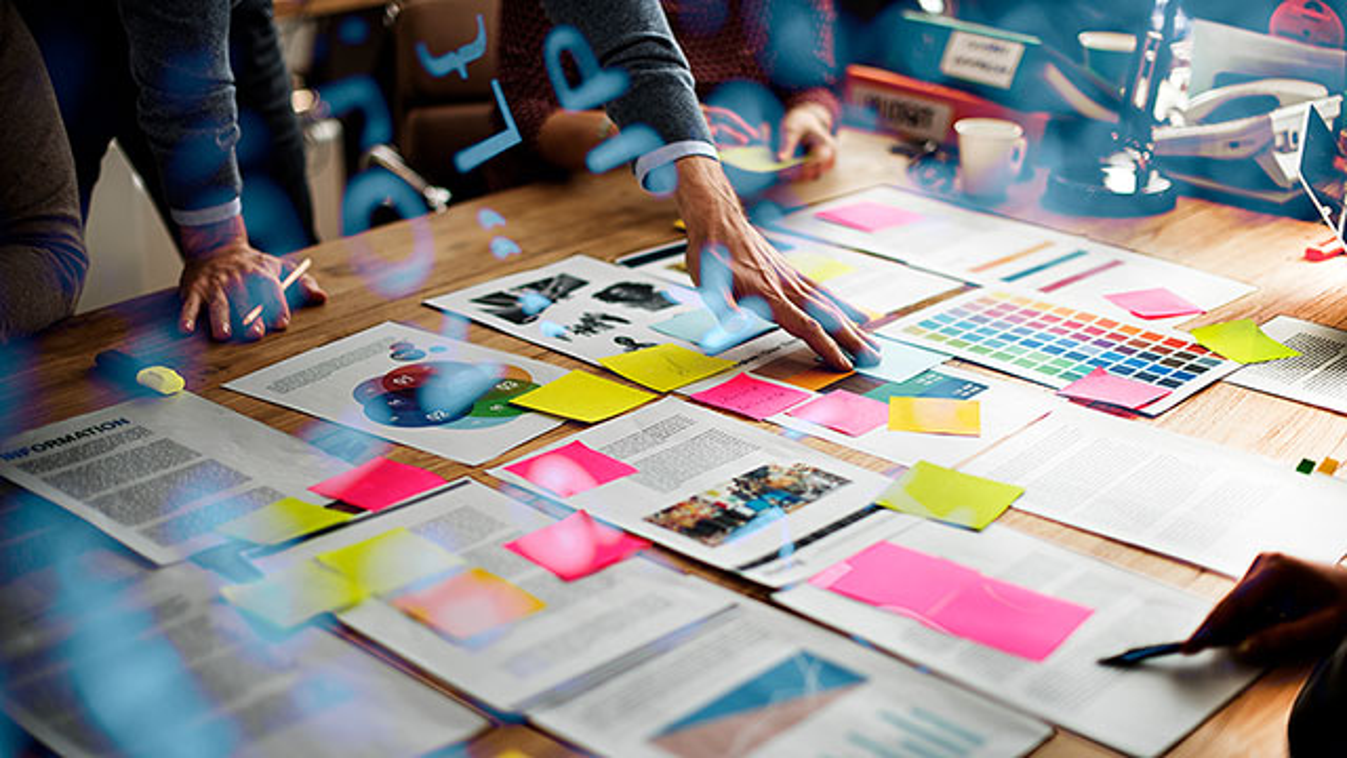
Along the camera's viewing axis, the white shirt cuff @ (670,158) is 1.37 meters out.
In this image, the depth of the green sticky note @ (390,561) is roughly 1.01 meters.
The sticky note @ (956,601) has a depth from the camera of 0.99 meters.
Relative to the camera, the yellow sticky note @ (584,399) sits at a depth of 1.20 meters.
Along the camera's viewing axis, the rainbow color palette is 1.30 meters out.
